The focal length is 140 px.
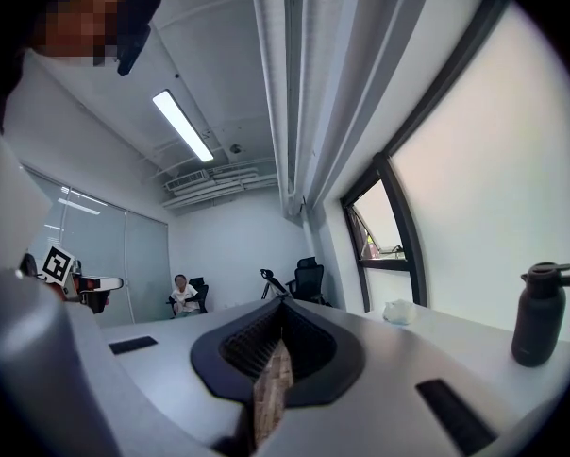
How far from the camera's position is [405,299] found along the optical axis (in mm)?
966

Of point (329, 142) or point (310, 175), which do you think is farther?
point (310, 175)

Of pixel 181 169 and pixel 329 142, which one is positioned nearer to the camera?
pixel 329 142

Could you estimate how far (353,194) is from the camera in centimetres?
155.6

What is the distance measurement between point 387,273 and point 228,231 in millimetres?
2850

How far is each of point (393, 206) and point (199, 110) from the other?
8.886 ft

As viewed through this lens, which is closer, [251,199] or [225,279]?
[225,279]

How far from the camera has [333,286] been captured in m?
2.122

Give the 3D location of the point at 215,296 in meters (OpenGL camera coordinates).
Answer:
(-1.480, -1.436, -2.689)

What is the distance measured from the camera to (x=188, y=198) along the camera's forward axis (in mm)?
2722

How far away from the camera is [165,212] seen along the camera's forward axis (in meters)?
2.747

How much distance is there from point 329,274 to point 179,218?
11.684ft

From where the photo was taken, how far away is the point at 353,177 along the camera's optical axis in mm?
1334

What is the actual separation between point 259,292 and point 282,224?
57.77 inches

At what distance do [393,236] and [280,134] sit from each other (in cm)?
140.2

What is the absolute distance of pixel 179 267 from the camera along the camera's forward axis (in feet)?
9.081

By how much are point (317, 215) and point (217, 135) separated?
217.3 cm

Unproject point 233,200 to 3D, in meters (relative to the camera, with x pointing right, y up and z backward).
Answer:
(-1.159, 0.633, -3.090)

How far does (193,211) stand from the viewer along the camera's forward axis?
3068 millimetres

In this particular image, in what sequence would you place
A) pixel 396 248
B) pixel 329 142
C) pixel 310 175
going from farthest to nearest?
pixel 310 175, pixel 396 248, pixel 329 142

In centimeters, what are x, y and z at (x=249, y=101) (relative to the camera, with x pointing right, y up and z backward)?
(-49.3, 180.3, -161.2)

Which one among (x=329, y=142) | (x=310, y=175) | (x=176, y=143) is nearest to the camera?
(x=329, y=142)

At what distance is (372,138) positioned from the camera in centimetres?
78.3
